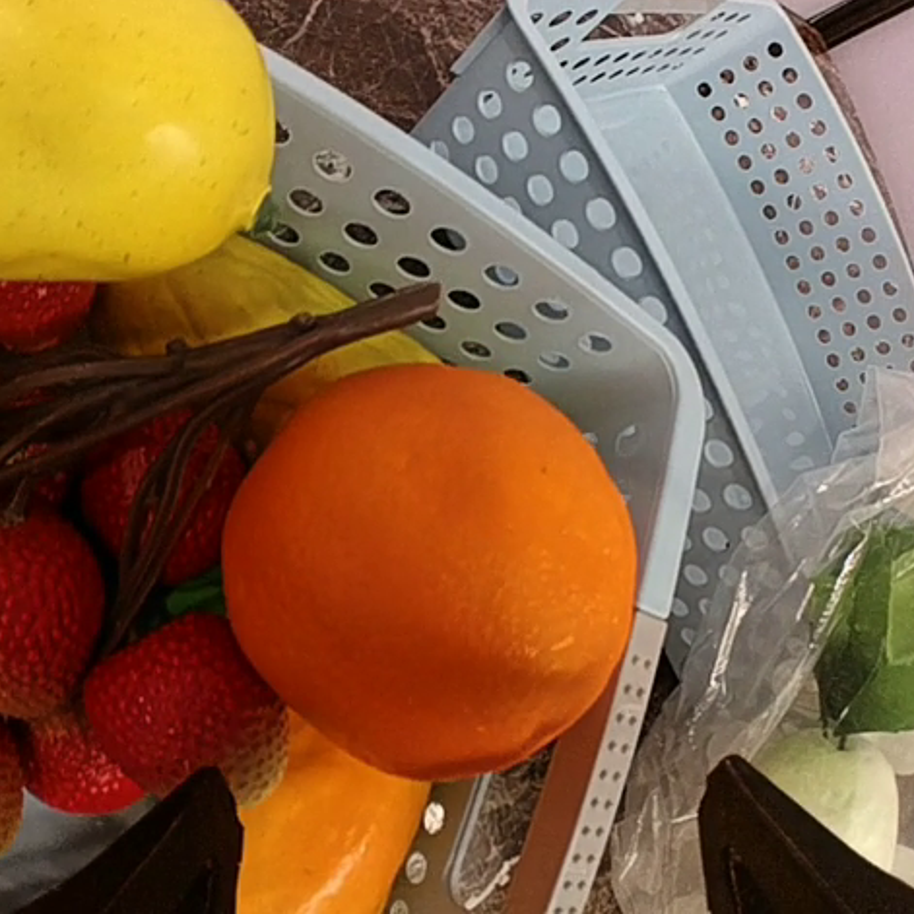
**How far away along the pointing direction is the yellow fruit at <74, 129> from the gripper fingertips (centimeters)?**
1.0 cm.

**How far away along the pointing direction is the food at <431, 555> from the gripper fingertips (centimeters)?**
1.2 cm.

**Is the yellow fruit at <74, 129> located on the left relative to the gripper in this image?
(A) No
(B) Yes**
(B) Yes

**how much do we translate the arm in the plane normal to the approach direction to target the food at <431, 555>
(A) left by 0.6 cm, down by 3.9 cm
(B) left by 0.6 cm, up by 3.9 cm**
(B) left by 0.6 cm, up by 3.9 cm

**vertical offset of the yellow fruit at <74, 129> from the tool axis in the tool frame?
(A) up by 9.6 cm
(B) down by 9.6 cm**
(A) up by 9.6 cm

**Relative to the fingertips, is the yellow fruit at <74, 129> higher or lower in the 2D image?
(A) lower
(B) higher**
(B) higher

